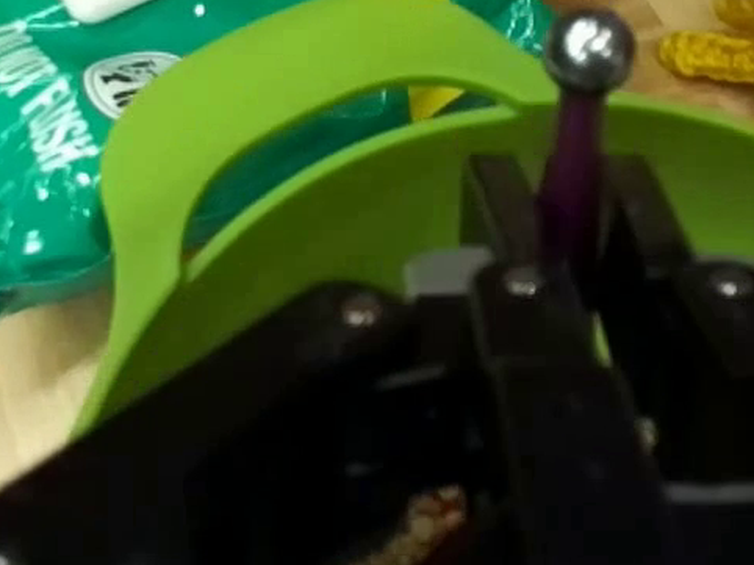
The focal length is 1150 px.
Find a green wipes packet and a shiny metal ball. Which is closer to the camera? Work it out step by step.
Green wipes packet: at (27, 80), depth: about 28.1 cm
Shiny metal ball: at (590, 44), depth: about 14.8 cm
Compare the depths: 14.8 < 28.1
Closer: shiny metal ball
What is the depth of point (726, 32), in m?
0.34
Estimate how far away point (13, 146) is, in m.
0.27
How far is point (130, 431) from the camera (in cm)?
10.0
